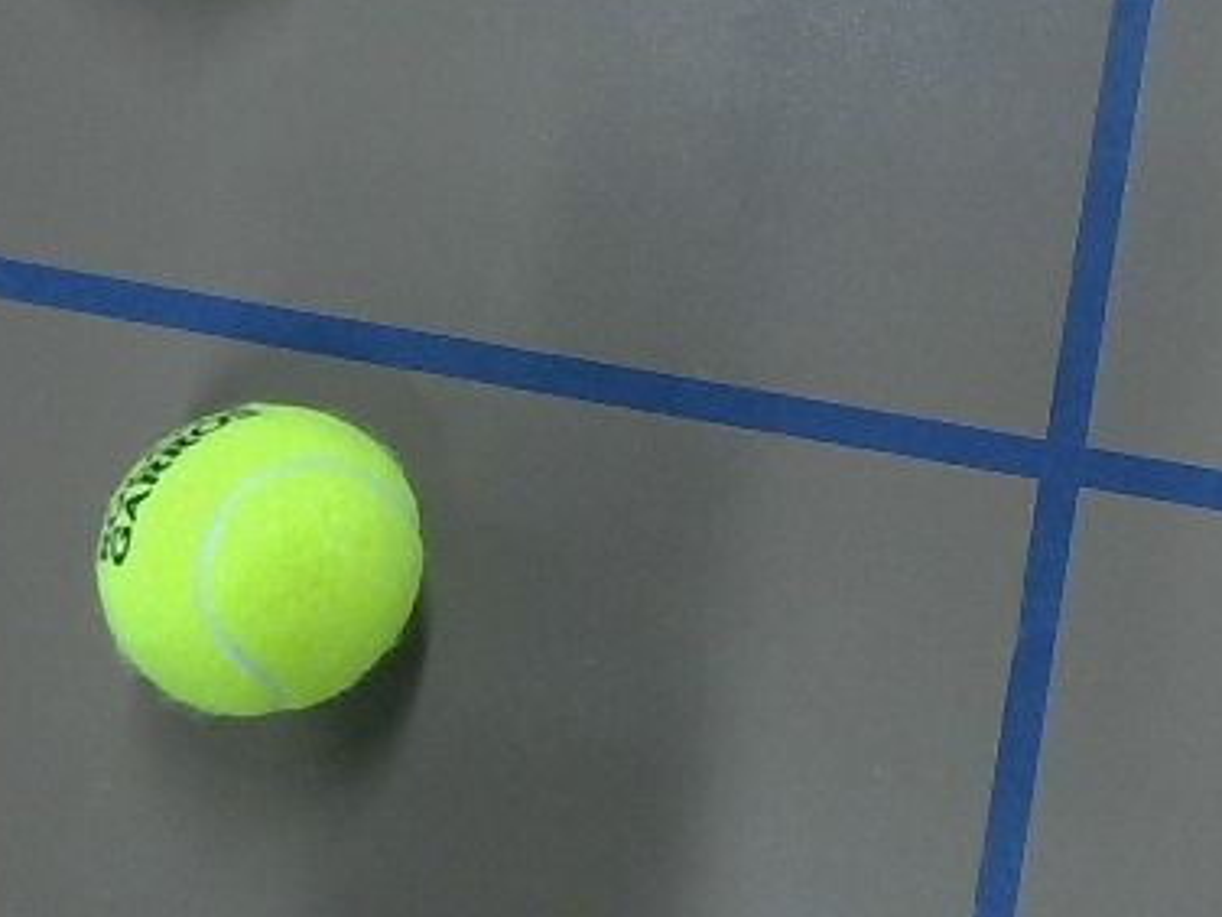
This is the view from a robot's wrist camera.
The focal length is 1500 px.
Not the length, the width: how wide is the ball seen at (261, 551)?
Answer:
6.6 centimetres
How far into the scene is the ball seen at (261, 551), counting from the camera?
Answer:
30.9 centimetres
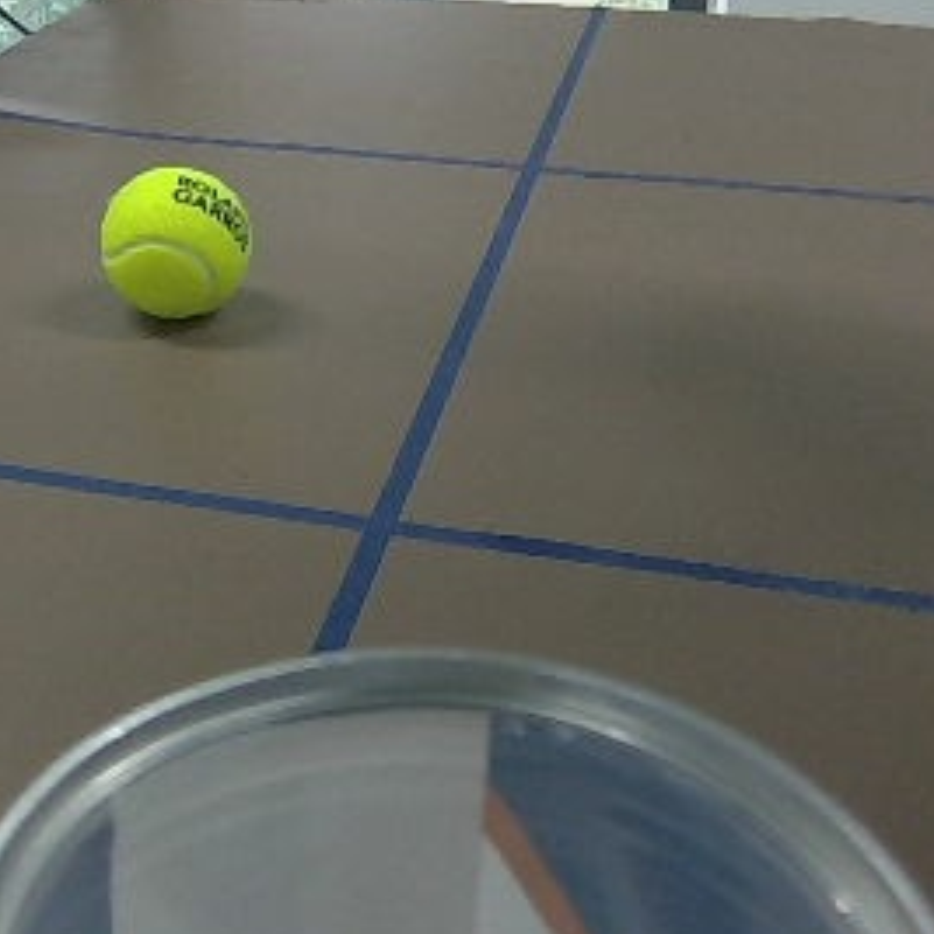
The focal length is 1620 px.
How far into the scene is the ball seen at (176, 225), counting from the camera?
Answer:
71.1 centimetres
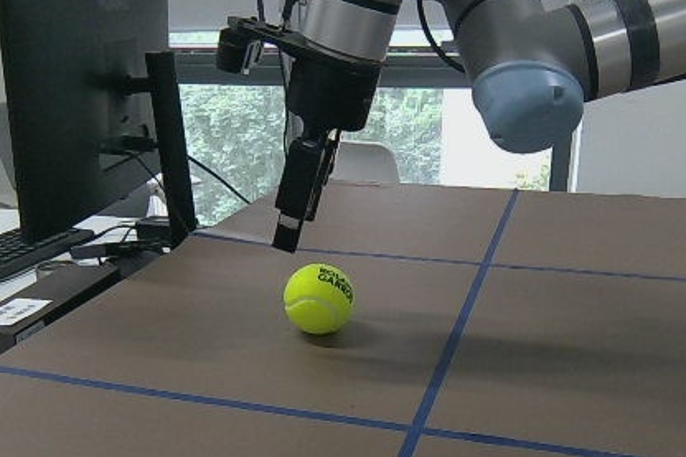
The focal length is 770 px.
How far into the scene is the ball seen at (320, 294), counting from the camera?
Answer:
71.8 centimetres
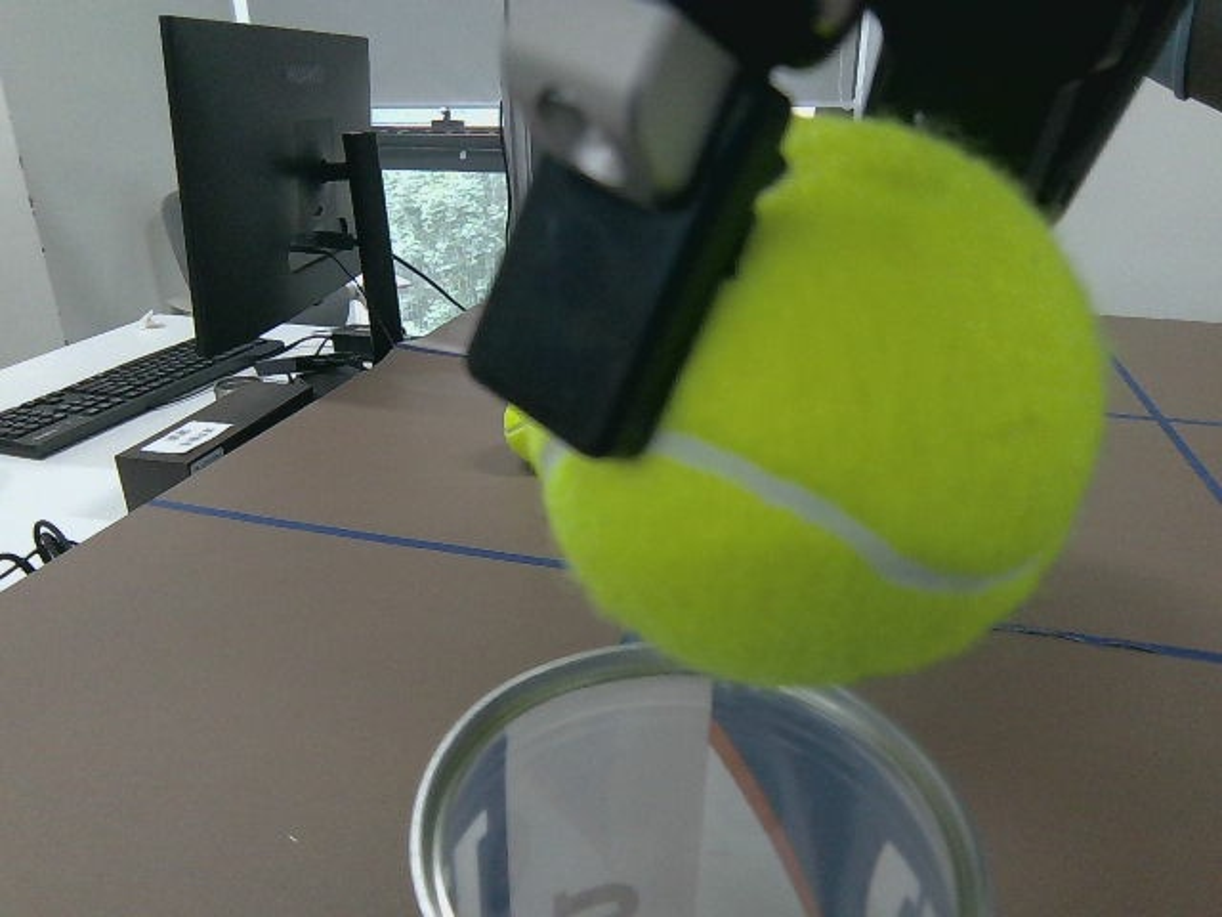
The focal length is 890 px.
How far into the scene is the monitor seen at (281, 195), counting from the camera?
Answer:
99.7 centimetres
